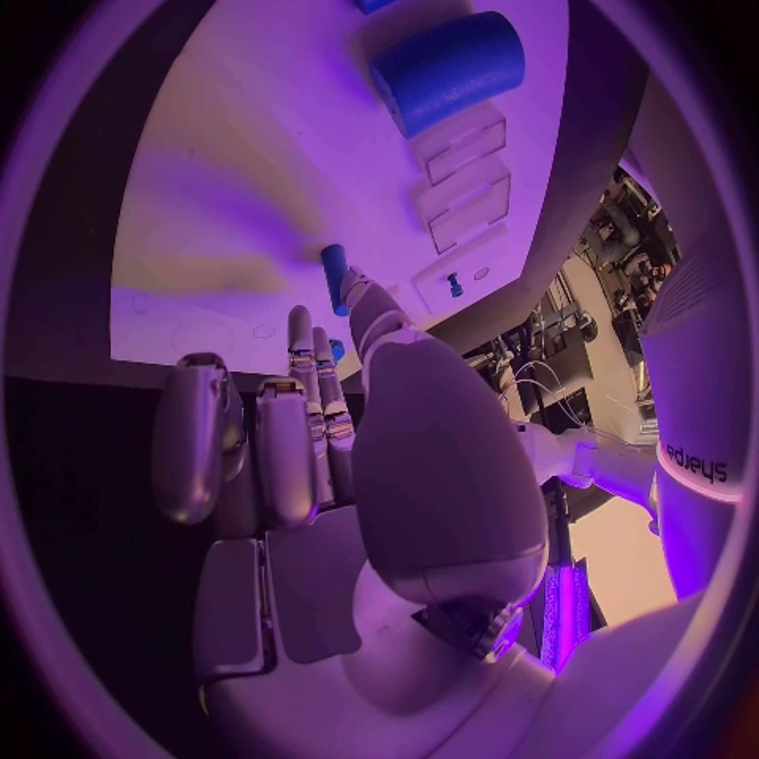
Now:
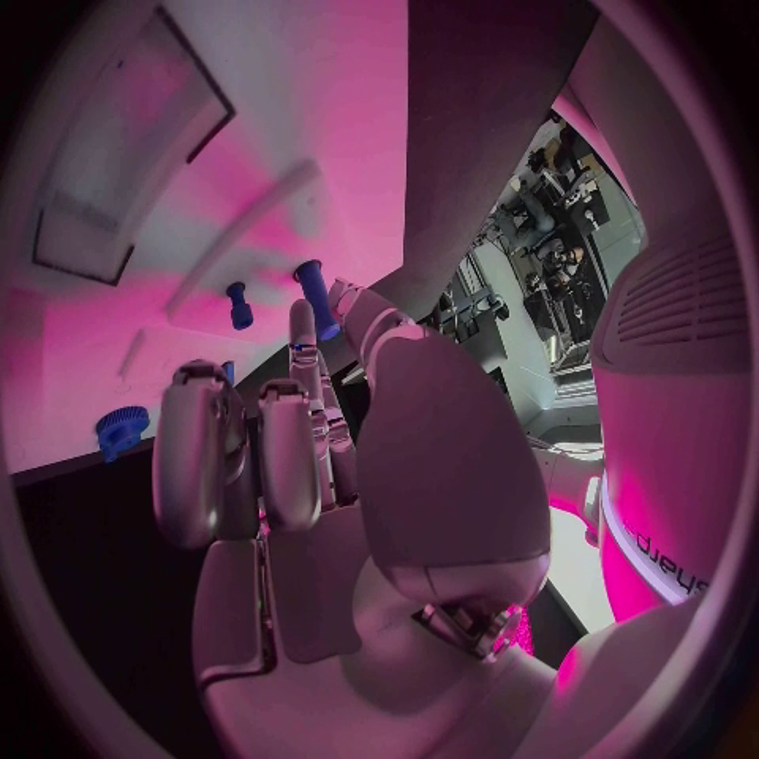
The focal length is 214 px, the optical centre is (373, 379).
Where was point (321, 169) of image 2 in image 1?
[503, 227]
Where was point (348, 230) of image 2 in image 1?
[502, 254]
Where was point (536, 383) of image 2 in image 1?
[622, 415]
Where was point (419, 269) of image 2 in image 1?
[528, 280]
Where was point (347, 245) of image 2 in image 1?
[498, 263]
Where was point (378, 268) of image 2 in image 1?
[506, 278]
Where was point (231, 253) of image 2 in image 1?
[460, 258]
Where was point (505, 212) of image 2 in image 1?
[591, 224]
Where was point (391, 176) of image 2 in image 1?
[527, 229]
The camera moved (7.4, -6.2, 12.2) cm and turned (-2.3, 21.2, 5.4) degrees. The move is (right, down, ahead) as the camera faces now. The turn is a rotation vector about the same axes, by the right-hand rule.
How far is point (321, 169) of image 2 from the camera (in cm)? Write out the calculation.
In image 1: (503, 227)
Lens distortion: too large to triangulate
Estimated depth ≈ 8.1 cm
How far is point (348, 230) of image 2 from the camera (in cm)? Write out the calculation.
In image 1: (502, 254)
Lens distortion: too large to triangulate
Estimated depth ≈ 13.0 cm
